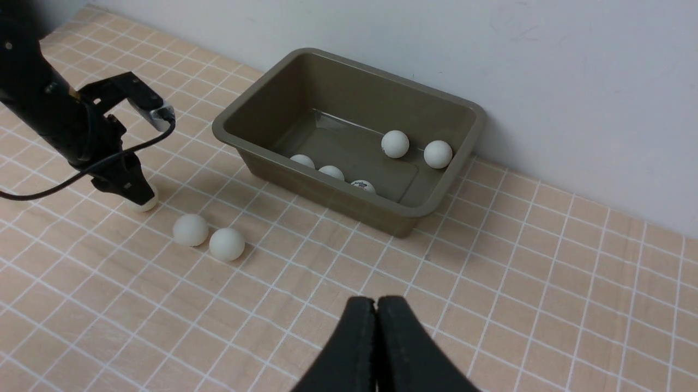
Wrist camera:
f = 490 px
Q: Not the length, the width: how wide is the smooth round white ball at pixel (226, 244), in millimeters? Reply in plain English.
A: From the image, the width of the smooth round white ball at pixel (226, 244) is estimated at 40mm.
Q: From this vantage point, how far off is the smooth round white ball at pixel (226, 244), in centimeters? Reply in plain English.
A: The smooth round white ball at pixel (226, 244) is at a depth of 58.1cm.
